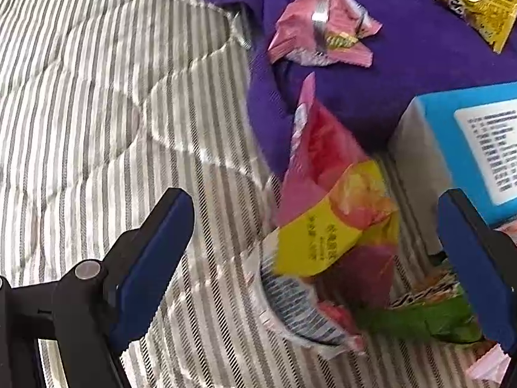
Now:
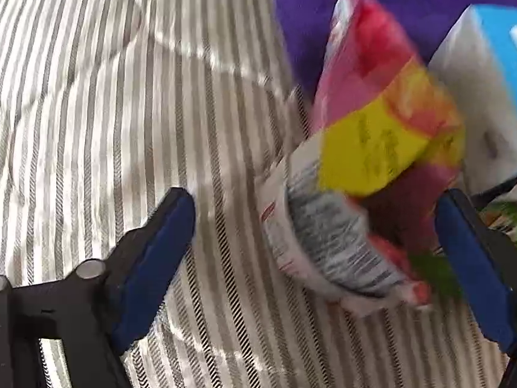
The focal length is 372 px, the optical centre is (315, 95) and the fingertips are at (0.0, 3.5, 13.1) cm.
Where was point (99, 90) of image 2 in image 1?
[110, 184]
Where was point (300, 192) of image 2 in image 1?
[269, 270]
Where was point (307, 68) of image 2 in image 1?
[279, 161]
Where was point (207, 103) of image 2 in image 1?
[199, 193]
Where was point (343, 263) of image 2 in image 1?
[303, 321]
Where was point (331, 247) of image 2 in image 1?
[295, 310]
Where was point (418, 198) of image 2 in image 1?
[364, 270]
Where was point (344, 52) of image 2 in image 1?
[299, 159]
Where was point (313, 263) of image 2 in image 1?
[282, 321]
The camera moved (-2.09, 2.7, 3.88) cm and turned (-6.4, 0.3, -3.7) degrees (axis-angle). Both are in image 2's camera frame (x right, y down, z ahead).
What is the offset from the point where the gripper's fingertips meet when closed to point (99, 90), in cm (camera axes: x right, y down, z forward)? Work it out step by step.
In image 1: (110, 184)
Lens distortion: too large to triangulate
Depth ≈ 17.1 cm
Right of the camera ≈ -11.3 cm
Down from the camera ≈ -0.2 cm
From the fingertips = (right, down, depth) - fingertips = (-11.3, -0.2, 17.1) - (0.0, 3.5, 13.1) = (-11.3, -3.7, 4.0) cm
Would the fingertips close on that exact spot? no
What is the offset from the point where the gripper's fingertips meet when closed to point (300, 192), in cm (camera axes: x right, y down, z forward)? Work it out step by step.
In image 1: (269, 270)
Lens distortion: too large to triangulate
Depth ≈ 12.3 cm
Right of the camera = (x - centre x) × depth / focal length = (300 - 315) × 12.3 / 372 = -0.5 cm
Down from the camera = (y - centre y) × depth / focal length = (192 - 95) × 12.3 / 372 = 3.2 cm
From the fingertips = (right, down, depth) - fingertips = (-0.5, 3.2, 12.3) - (0.0, 3.5, 13.1) = (-0.5, -0.3, -0.8) cm
Would the fingertips close on that exact spot? yes
